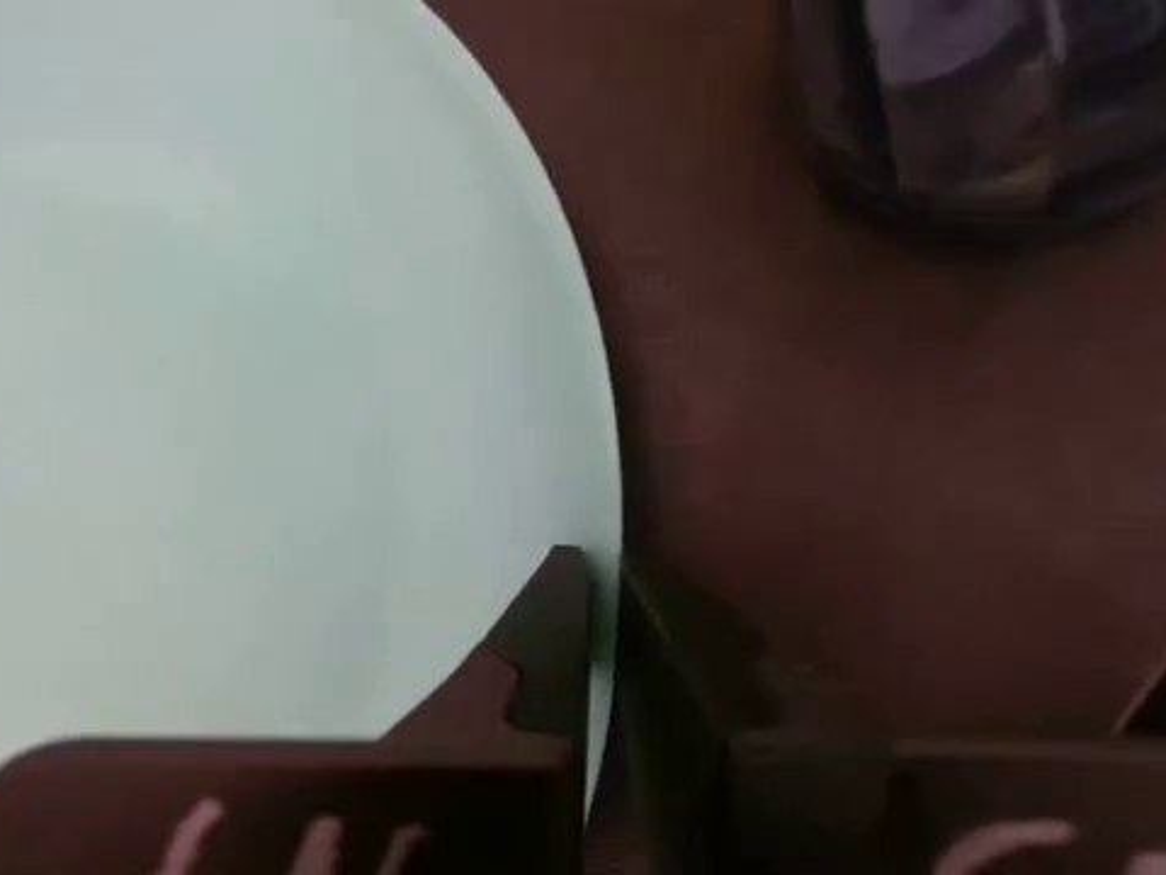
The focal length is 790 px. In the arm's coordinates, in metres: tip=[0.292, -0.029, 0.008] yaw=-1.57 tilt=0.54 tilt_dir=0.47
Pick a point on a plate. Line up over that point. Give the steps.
Plate: at (176, 424)
Going straight down, the gripper lands at: (600, 572)
Offset right in the image ≈ -0.077 m
Offset up in the image ≈ 0.025 m
Image right, in the arm's axes = (cos(yaw), sin(yaw)) = (cos(-1.57), sin(-1.57)) = (0.001, -1.000)
Image up, in the arm's axes = (-sin(yaw), cos(yaw)) = (1.000, 0.001)
Move = offset right * image right + offset up * image up = -0.077 * (0.001, -1.000) + 0.025 * (1.000, 0.001) = (0.025, 0.077) m
New position = tip + move = (0.292, -0.029) + (0.025, 0.077) = (0.317, 0.048) m
Distance to move = sqrt(0.025^2 + 0.077^2) = 0.081 m
Lined up already (within 0.02 m)? 0.081 >= 0.02, so no
